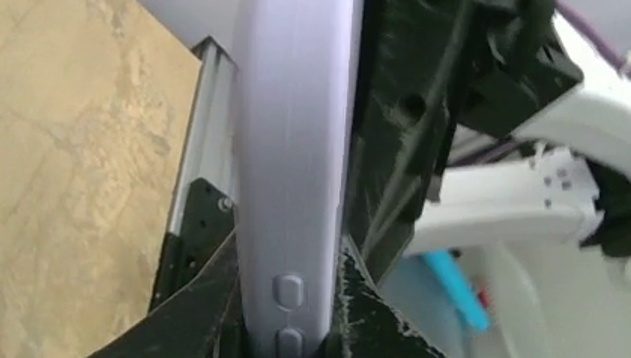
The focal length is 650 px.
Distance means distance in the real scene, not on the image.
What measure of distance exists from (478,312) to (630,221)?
534 mm

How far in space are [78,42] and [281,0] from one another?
53.2 cm

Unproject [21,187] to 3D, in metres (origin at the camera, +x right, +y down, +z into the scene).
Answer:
(-0.199, 0.005, 0.442)

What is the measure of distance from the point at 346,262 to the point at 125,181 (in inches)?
17.20

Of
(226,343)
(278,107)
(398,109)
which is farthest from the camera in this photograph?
(398,109)

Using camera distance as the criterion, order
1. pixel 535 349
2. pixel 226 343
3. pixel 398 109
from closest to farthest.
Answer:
pixel 226 343 → pixel 398 109 → pixel 535 349

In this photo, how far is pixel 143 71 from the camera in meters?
0.61

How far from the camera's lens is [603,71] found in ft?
1.20

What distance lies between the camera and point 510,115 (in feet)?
1.02

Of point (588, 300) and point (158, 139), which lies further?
point (588, 300)

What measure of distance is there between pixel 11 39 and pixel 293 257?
0.49 meters

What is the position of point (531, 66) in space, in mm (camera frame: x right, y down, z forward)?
(101, -52, 296)

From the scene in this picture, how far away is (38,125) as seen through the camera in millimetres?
476

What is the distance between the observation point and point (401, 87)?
0.578ft

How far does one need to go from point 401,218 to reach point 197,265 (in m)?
0.35

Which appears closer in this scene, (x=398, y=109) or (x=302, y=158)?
(x=302, y=158)

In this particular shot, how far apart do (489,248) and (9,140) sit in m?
0.95

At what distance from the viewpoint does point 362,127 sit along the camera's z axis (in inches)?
7.10

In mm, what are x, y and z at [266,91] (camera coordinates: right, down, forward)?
(-5, -9, 64)

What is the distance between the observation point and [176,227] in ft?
1.81

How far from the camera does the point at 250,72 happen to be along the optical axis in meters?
0.06

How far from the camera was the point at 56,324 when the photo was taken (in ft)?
1.39

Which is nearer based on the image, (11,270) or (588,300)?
(11,270)
